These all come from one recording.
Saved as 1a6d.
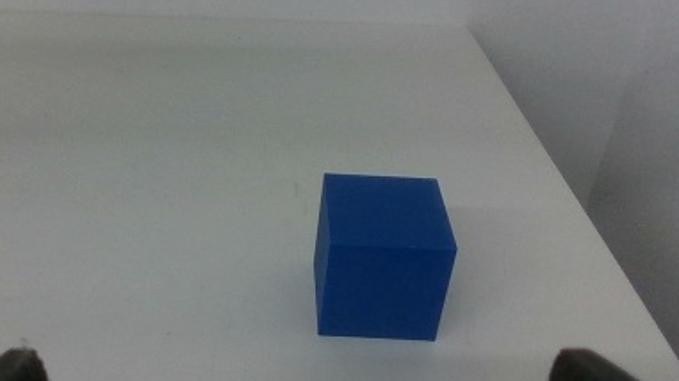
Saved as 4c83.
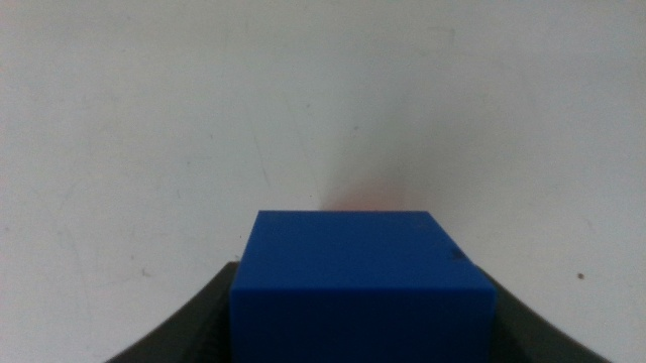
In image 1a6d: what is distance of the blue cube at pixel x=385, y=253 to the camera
0.310 m
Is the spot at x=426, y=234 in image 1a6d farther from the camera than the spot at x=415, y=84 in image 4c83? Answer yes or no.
Yes
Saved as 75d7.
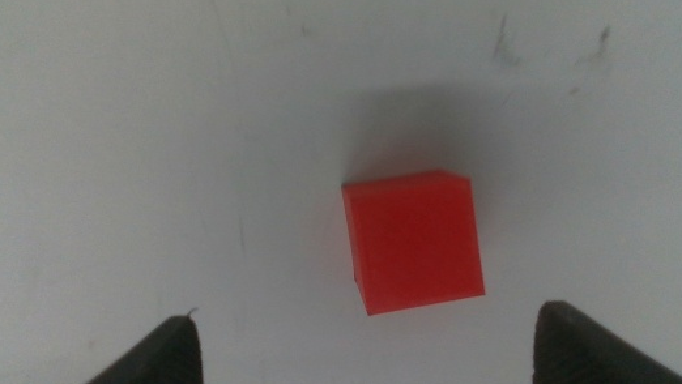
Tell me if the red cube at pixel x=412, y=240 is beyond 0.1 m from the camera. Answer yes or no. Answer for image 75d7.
Yes
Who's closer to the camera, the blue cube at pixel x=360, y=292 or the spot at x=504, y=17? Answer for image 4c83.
The blue cube at pixel x=360, y=292
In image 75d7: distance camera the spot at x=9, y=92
0.259 m
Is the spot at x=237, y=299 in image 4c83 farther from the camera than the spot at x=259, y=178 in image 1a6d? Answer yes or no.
No
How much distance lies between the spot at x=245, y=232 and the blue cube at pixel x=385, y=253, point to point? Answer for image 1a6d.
0.101 m
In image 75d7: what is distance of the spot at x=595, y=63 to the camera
0.274 m
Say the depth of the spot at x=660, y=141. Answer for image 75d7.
0.281 m
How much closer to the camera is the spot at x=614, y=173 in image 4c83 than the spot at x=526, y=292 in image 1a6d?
0.120 m
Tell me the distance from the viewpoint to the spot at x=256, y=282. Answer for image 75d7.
0.277 m
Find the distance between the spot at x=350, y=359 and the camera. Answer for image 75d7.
0.284 m
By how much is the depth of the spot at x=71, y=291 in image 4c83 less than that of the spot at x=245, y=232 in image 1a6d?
0.138 m
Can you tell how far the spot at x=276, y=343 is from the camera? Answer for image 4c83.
0.103 m
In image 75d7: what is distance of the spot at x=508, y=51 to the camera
0.271 m
